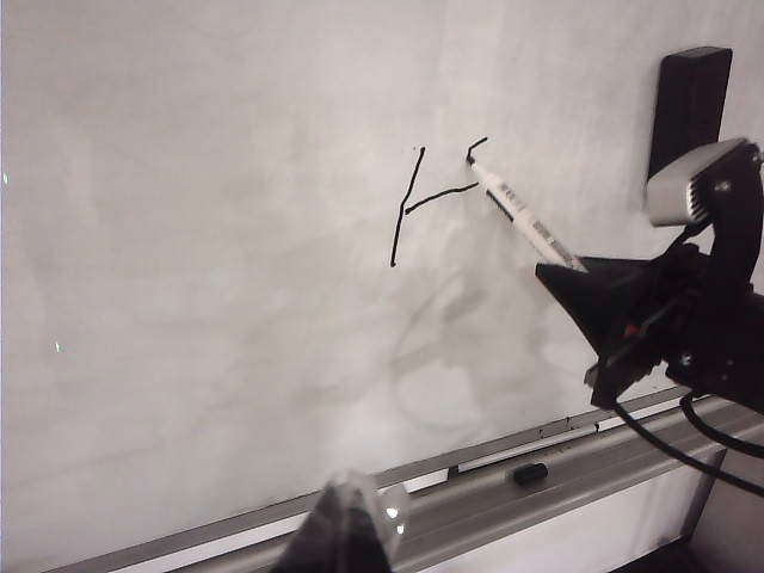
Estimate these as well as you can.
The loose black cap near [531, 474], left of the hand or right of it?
right

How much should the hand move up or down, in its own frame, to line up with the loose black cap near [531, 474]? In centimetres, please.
down 23.8 cm

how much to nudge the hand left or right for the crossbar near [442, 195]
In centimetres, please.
right 4.6 cm

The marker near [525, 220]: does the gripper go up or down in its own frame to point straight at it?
up

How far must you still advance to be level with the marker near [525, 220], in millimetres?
200 mm

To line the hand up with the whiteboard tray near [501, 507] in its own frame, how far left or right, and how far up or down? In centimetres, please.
right 11.5 cm, down 24.1 cm

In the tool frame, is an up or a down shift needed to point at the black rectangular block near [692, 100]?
up

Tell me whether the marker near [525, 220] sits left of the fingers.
no

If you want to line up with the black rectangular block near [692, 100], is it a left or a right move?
right

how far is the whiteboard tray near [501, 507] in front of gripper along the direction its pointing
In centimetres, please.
21.2 cm

